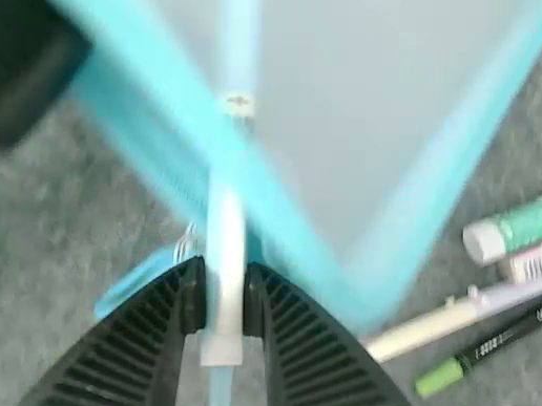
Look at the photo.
<question>Tell me the distance from the camera to the pale blue pen at pixel (225,227). Measure in millimeters.</question>
<answer>127</answer>
<question>Straight-line distance, the pale blue pen at pixel (225,227) to point (104,292)? Measure in millimeters.</question>
<answer>146</answer>
<question>Is it point (497,133) or point (168,381) that's farther from the camera?</question>
<answer>point (497,133)</answer>
